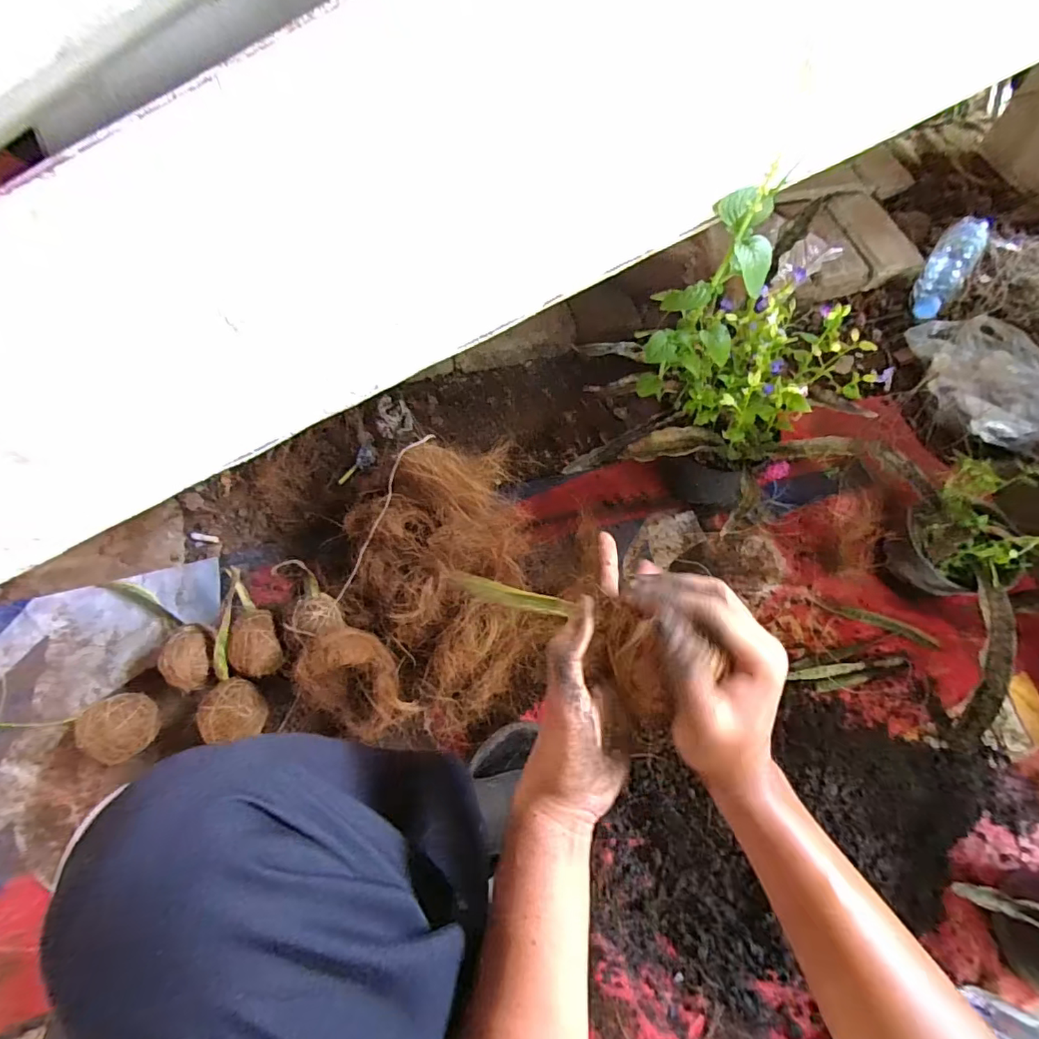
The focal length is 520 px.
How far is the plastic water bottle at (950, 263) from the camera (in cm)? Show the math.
Edges: (978, 218), (915, 321)
Actual size ≈ 21.3 cm
Apparent size = √((978 - 915)² + (321 - 218)²) = 121 px
Distance from the camera = focal length × actual size / apparent size = 520 × 21.3 / 121 = 91.5 cm
